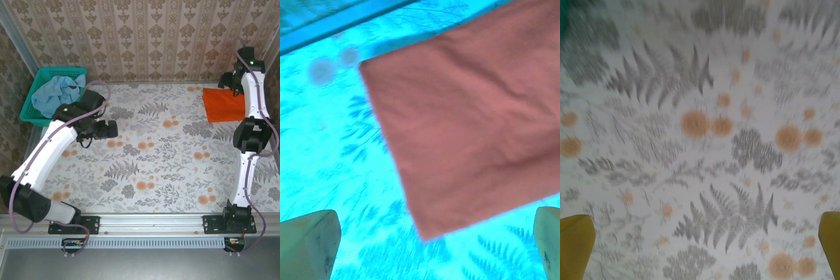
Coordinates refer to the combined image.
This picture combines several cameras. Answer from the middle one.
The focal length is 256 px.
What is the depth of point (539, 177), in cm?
25.3
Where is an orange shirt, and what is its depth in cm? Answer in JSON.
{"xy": [498, 97], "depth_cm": 26.6}
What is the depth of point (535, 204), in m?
0.271
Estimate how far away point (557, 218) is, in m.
0.078
